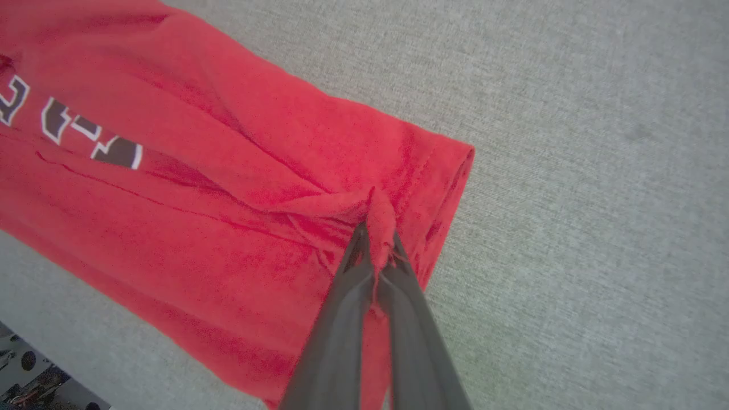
Question: How far from the spot at pixel (355, 169) is the spot at pixel (225, 102), in centimetres?
Answer: Roughly 6.4cm.

Question: How far from the spot at pixel (600, 102) is the spot at pixel (261, 377), in centimetres?
Answer: Roughly 19.1cm.

Question: What's the camera's distance to the spot at pixel (299, 70), in centimetres?
Answer: Roughly 13.6cm.

Question: The spot at pixel (529, 149) is how far from the spot at pixel (299, 70), in centimetres?
Answer: Roughly 11.2cm.

Question: So how far away from us is the spot at pixel (600, 102) in this picture, in centimetres?
Answer: Roughly 12.4cm.

